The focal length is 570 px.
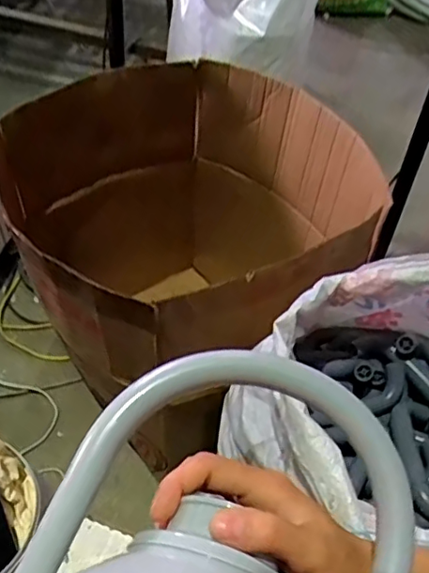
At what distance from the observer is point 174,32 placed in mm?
1957

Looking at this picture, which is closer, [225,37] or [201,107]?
[201,107]

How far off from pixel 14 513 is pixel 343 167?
3.033 feet

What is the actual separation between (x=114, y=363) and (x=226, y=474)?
2.179 feet

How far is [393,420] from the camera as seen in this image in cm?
76.9

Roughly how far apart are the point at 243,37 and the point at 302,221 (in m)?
0.60

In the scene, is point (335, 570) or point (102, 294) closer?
point (335, 570)

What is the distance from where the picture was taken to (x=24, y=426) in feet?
4.31

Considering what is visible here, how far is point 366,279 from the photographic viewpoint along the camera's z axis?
28.22 inches

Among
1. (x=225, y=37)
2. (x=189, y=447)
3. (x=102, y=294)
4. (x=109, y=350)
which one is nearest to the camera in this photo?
(x=102, y=294)

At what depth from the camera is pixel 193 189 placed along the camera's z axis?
5.065ft

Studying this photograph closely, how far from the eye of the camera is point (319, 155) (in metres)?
1.23

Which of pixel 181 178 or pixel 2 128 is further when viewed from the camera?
pixel 181 178

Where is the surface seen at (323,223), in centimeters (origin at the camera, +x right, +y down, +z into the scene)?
(22.7, -11.6, 129.2)

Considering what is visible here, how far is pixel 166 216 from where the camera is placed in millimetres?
1622

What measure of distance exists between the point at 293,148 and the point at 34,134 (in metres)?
0.53

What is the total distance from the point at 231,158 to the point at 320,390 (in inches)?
46.09

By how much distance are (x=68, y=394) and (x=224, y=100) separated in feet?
2.42

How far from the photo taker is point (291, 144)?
1.30 meters

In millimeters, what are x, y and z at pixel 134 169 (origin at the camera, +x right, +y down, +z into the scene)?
(-198, -264, 1506)

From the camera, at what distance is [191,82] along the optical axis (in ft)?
4.35

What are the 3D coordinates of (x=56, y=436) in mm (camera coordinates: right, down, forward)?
(-382, 362, 1318)

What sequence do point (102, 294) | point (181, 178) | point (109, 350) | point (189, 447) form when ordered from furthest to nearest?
point (181, 178), point (189, 447), point (109, 350), point (102, 294)
